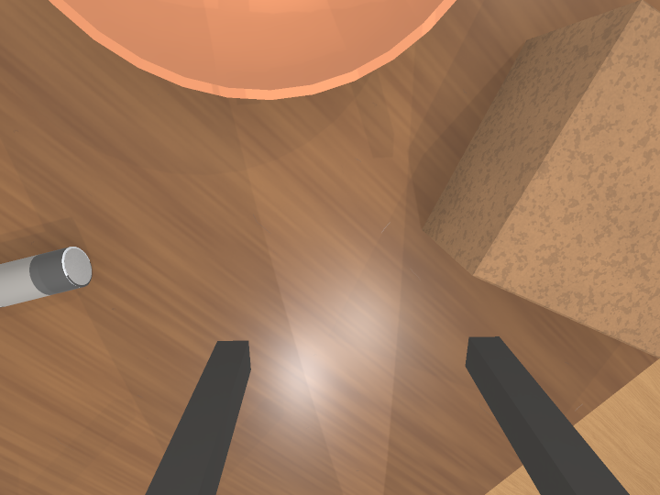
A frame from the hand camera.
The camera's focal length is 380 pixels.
Q: how far from the spot at column 364, row 91 are the gripper tips right now
(A) 5 cm (B) 11 cm
A: B
Q: Q: lateral offset of the battery from the end effector's fingertips.
(A) 12 cm to the right (B) 12 cm to the left
A: B
Q: What distance lies between the spot at column 629, row 183 and the tips of the gripper?
(A) 21 cm (B) 10 cm
A: B
Q: I need the offset from my fingertips to the spot at column 415, row 6 along my own left/right, up/down and forward/back axes.
(A) 2 cm to the right, then 10 cm up, then 5 cm forward (B) 2 cm to the left, then 10 cm up, then 5 cm forward (C) 2 cm to the right, then 10 cm down, then 5 cm forward (D) 2 cm to the left, then 10 cm down, then 5 cm forward
A: A
